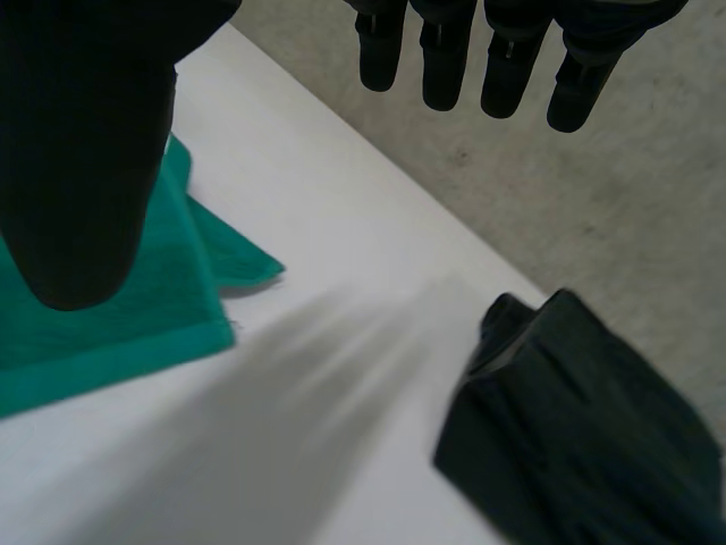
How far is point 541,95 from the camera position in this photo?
1.933ft

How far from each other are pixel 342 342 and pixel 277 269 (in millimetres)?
70

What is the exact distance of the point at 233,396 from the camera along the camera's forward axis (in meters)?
0.234

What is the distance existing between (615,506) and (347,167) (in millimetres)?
443

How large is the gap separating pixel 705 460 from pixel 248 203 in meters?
0.423

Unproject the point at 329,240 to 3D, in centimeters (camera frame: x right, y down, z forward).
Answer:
(-2.7, -2.6, 40.5)

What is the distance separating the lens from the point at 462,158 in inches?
25.91

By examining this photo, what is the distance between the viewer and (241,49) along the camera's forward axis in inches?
27.50

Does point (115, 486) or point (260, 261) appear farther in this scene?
point (260, 261)

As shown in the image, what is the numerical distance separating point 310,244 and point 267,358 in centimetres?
13.8

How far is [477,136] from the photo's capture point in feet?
2.103

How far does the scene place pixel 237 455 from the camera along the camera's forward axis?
0.212 m

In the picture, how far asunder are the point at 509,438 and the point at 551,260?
43.3cm

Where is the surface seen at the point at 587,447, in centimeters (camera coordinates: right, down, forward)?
(13.1, 10.3, 25.4)

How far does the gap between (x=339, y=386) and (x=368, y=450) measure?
43mm

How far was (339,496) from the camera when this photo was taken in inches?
8.91

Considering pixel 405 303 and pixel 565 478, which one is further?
pixel 405 303

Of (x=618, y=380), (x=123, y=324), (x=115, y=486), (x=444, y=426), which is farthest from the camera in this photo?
(x=618, y=380)

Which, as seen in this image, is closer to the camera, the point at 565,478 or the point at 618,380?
the point at 565,478

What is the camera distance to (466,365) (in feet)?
1.251

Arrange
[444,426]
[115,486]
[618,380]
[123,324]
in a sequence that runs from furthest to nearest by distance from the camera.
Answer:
1. [618,380]
2. [444,426]
3. [123,324]
4. [115,486]

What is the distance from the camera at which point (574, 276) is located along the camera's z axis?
628 mm

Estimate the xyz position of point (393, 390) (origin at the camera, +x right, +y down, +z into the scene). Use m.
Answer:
(0.023, 0.083, 0.306)
